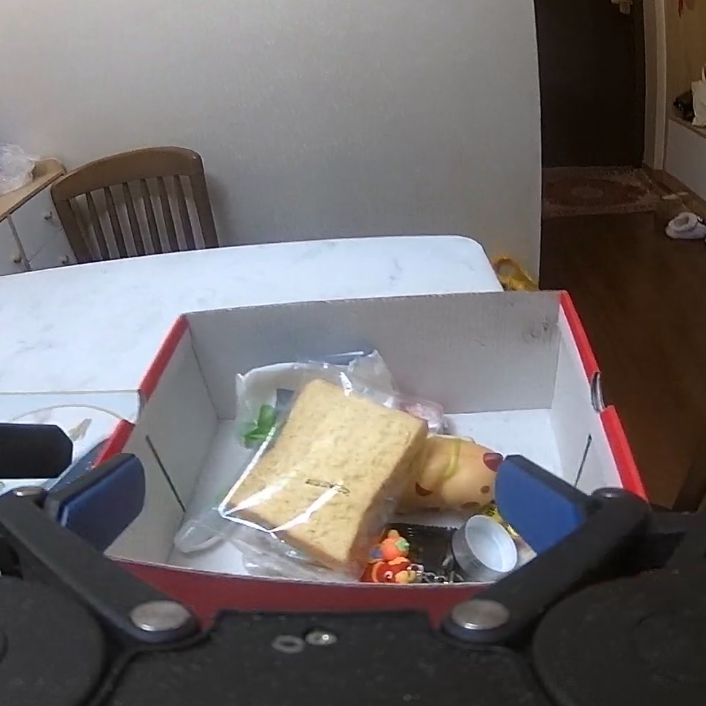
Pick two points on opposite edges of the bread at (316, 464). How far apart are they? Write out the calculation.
True span ≈ 8.4 cm
Opposite edges: (272, 440), (396, 508)
Span in pixels = sqrt((396 - 272)^2 + (508 - 440)^2) = 141 px
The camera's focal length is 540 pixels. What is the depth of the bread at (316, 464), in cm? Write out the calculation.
Depth = focal length * true span / span in pixels = 540 * 8.4 / 141 = 32.2 cm
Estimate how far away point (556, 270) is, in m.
1.997
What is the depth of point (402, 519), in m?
0.332
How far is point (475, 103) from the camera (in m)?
1.229
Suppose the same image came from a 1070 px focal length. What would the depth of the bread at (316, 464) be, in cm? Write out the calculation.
Depth = focal length * true span / span in pixels = 1070 * 8.4 / 141 = 63.7 cm
